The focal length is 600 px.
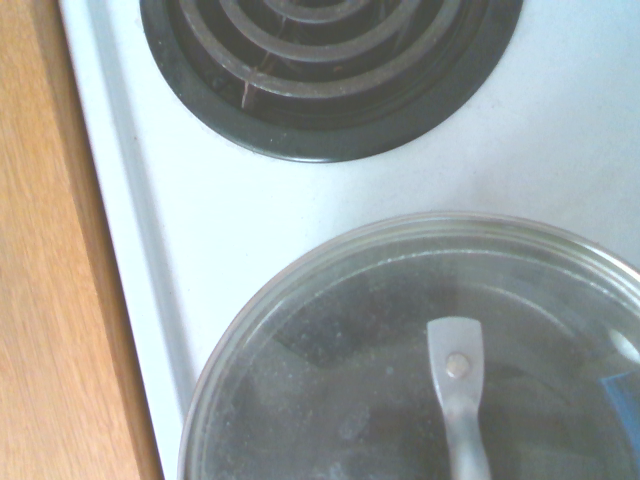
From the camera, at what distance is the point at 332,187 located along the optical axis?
289 millimetres

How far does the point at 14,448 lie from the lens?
0.943 feet

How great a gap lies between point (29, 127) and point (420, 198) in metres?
0.190

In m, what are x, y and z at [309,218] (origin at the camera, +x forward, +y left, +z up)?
(0.290, 0.006, 0.008)

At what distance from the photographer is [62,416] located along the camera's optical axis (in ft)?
0.941

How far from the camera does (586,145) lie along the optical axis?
0.906 ft

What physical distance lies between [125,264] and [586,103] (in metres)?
0.229

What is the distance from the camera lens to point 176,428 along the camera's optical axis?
29.1 cm

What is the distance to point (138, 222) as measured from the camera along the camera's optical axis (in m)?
0.300

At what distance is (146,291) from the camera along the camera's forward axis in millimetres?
297

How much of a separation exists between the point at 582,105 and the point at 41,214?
0.256 metres

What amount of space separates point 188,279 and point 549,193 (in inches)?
6.86

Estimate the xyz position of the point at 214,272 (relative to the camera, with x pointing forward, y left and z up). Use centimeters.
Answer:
(29.4, 5.2, -1.8)

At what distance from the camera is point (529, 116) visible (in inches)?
11.01
